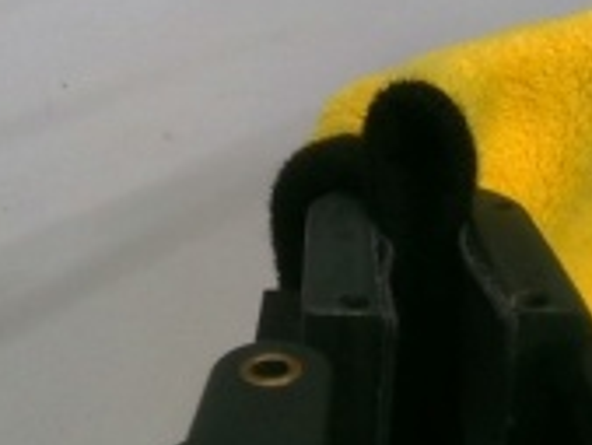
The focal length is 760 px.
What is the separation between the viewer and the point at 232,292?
0.222 m

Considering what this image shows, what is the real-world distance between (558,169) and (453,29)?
0.777 feet

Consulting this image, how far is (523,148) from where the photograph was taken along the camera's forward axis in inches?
4.73

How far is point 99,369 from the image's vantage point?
19.8 centimetres

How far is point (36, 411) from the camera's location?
0.187 meters

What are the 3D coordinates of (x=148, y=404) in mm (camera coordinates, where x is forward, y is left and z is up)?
(193, 37, -46)

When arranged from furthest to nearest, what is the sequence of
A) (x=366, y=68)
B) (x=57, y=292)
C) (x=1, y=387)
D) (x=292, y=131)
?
(x=366, y=68), (x=292, y=131), (x=57, y=292), (x=1, y=387)

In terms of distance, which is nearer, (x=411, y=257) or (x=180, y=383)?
(x=411, y=257)

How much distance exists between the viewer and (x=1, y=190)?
22.8 centimetres

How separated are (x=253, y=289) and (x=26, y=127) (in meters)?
0.092

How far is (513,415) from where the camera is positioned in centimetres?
6.7

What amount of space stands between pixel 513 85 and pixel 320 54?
0.656 ft

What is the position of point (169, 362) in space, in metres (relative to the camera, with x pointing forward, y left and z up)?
(0.203, 0.033, -0.037)

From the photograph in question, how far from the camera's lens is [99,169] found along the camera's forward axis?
242 millimetres

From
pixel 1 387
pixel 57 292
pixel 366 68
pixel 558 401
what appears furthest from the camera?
pixel 366 68

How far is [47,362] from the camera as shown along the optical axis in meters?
0.195

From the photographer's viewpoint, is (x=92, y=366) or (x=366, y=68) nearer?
(x=92, y=366)

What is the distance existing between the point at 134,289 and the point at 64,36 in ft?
0.381

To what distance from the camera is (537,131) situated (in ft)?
0.398

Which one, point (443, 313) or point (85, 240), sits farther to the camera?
point (85, 240)

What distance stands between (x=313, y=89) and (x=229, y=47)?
3.8cm

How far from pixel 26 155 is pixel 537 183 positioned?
0.170 m

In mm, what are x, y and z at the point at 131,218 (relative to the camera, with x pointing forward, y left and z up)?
(232, 49, 1)
